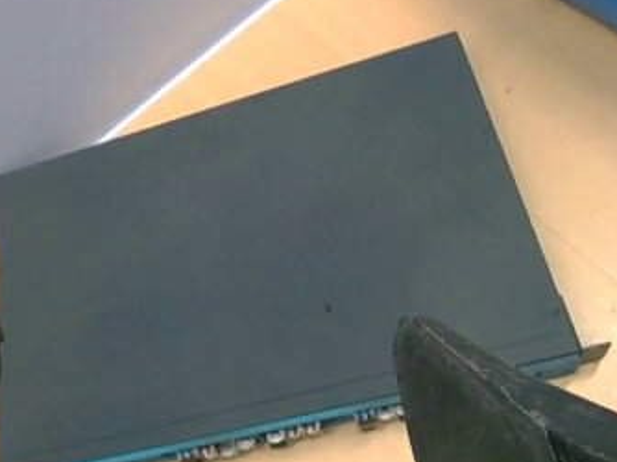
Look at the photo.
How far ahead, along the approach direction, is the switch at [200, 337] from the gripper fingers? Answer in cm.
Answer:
about 21.9 cm
